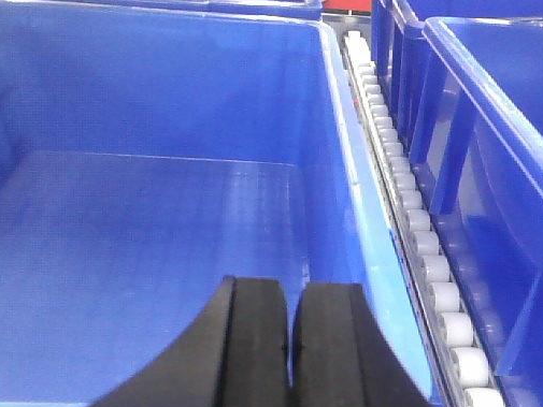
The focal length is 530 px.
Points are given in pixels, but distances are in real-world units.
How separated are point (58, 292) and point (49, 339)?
0.151 ft

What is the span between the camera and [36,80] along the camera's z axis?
51.9 centimetres

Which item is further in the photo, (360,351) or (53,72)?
(53,72)

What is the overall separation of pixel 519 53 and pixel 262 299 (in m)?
0.529

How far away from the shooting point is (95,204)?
50.5 cm

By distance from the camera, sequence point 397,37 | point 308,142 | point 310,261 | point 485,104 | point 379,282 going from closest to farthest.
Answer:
1. point 379,282
2. point 485,104
3. point 310,261
4. point 308,142
5. point 397,37

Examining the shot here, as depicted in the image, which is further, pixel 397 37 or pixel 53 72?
pixel 397 37

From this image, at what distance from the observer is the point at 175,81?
52.4 centimetres

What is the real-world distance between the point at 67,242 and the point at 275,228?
18.3cm

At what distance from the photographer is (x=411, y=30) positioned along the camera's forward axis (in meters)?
0.565

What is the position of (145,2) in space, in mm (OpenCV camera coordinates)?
(-119, -191, 507)

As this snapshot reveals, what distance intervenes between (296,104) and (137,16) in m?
0.170

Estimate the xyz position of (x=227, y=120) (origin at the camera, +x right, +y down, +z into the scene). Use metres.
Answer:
(-0.046, -0.086, 0.548)

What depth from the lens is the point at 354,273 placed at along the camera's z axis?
10.09 inches

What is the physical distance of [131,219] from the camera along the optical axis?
1.613ft

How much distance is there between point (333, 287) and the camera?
11.9cm

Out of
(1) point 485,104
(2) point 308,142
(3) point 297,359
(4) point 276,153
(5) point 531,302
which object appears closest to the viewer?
(3) point 297,359

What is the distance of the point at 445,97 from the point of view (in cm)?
48.5

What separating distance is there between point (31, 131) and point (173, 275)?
23.8 cm

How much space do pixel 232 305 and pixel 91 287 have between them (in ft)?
1.121

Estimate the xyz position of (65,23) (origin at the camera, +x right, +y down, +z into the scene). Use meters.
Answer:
(-0.189, -0.166, 0.492)

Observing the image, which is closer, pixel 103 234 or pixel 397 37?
pixel 103 234

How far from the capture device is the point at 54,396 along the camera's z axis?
345 millimetres
